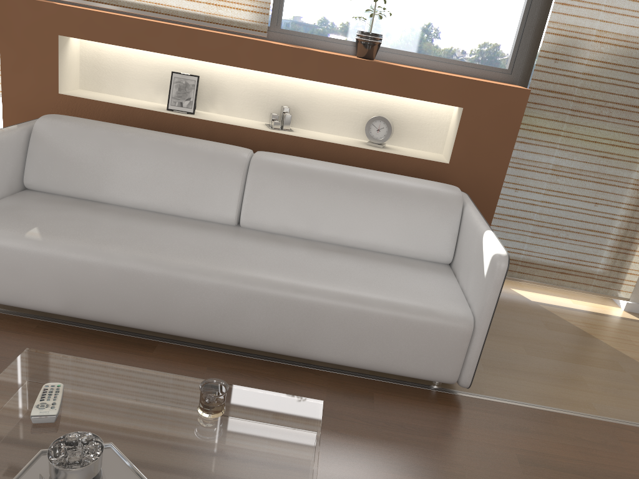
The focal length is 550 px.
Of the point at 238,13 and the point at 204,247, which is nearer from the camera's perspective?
the point at 204,247

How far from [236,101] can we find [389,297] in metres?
1.73

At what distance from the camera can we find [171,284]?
2.16 meters

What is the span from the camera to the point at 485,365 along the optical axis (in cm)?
258

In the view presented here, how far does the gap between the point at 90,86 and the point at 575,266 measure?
10.3 ft

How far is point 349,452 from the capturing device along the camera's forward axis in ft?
6.22

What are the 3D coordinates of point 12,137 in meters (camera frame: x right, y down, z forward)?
(-1.40, -0.47, 2.53)

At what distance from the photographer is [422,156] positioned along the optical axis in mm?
3201

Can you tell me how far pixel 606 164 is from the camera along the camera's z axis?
10.4ft

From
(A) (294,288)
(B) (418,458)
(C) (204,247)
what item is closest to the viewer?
(B) (418,458)

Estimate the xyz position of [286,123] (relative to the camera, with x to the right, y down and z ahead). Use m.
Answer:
(-0.19, -0.68, 3.22)

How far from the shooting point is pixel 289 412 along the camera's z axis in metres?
1.58

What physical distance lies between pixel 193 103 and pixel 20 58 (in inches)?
38.0

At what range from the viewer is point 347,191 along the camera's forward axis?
2.64m

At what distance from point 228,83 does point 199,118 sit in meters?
0.33

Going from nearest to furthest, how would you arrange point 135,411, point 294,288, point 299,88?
point 135,411, point 294,288, point 299,88

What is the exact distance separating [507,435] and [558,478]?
0.76ft

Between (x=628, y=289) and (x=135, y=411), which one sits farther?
(x=628, y=289)

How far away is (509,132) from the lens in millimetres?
3049

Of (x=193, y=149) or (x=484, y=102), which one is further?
(x=484, y=102)

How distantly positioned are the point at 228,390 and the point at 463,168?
2.05 metres

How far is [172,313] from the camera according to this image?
2.20m

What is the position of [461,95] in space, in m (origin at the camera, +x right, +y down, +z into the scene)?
(0.77, -0.78, 2.99)
